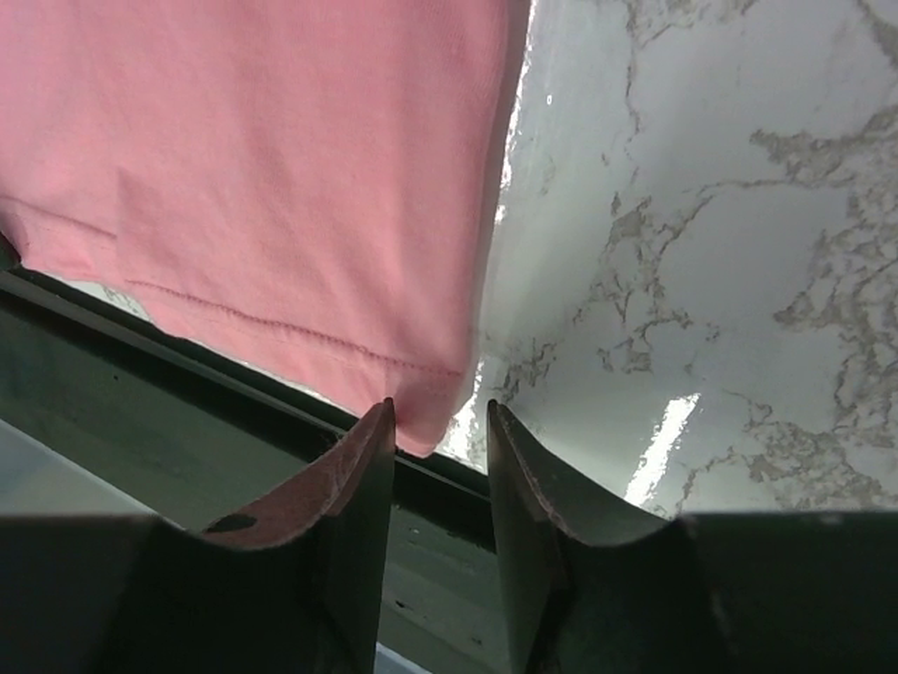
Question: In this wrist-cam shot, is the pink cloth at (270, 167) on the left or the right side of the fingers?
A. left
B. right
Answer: A

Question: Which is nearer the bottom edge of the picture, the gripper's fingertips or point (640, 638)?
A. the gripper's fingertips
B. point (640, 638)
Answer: B

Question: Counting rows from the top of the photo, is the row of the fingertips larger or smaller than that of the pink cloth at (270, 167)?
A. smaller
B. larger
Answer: B

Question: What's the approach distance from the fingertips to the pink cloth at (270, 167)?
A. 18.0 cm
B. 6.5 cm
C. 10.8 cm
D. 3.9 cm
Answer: D

